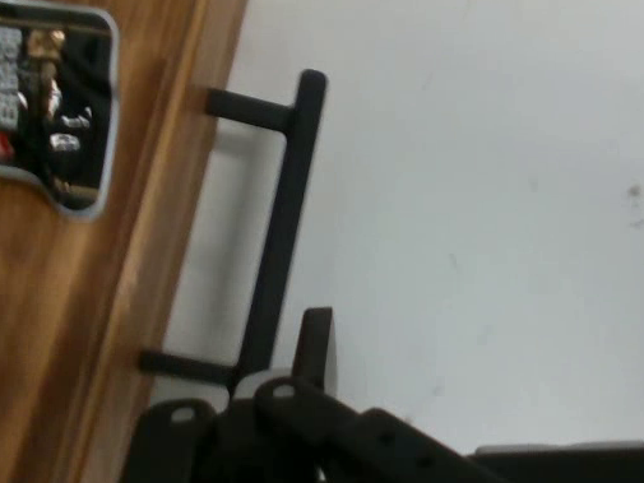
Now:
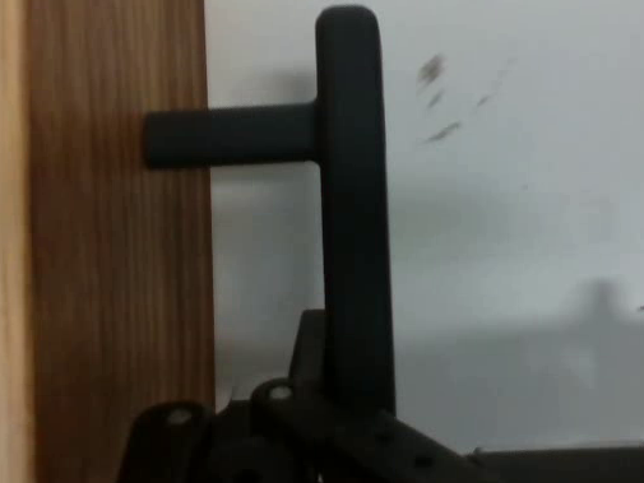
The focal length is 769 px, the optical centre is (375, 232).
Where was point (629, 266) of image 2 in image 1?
out of view
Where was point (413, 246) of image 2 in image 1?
[623, 294]
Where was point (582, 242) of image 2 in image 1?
out of view
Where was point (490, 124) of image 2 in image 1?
out of view
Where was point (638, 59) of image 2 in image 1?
out of view
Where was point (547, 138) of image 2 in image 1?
out of view
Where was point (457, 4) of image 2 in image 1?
out of view
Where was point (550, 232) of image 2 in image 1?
out of view
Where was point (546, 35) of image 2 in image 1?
out of view
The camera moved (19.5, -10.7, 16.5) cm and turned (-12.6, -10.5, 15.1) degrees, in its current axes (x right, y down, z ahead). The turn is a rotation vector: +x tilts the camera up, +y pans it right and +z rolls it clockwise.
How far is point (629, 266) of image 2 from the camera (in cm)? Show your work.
Same point in image 1: out of view, so can't triangulate
Depth by eye ≈ 22.4 cm
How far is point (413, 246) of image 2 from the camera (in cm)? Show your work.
Same point in image 1: (623, 294)
Lens distortion: small
With the camera's turn undone = (623, 294) rotated by (12.6, 10.5, -15.1) degrees = (780, 30)
Parallax in x = 780 - 413 = 367 px
Pixels from centre = 780 - 375 = 405 px
Depth = (focal length · move right - pixels from centre · move ahead) / parallax = (769 · 19.5 - 405 · 16.5) / 367 = (14995.5 - 6682.5) / 367 = 8313 / 367 = 22.7 cm
